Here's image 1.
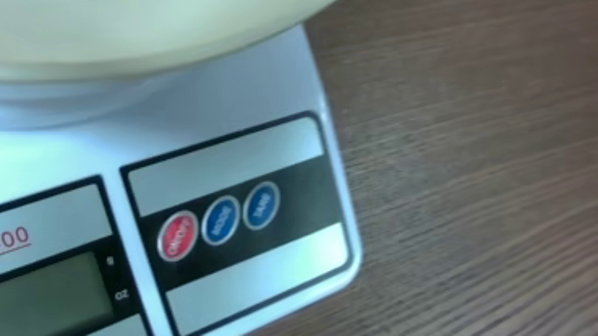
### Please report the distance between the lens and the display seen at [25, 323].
12.9 cm

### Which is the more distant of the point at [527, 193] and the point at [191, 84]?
the point at [527, 193]

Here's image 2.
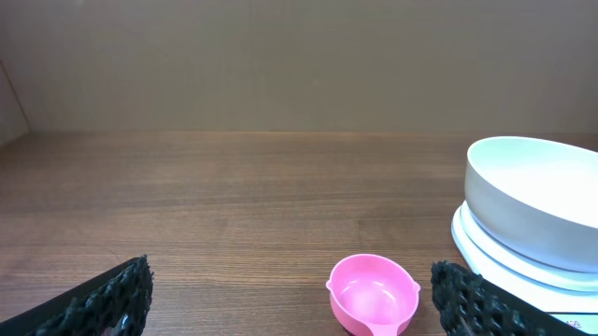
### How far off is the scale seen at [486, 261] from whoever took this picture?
29.3 cm

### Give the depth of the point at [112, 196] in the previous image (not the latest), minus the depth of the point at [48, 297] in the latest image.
-13.8 cm

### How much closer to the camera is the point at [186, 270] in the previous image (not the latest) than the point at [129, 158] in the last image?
36.6 cm

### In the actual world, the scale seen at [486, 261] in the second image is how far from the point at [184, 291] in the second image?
29.4 cm

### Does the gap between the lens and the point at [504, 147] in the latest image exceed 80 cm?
no

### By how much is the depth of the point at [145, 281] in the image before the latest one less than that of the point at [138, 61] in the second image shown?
40.4 cm

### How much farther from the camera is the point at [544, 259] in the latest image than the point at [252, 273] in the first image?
9.6 cm

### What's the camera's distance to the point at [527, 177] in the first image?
25.0 cm

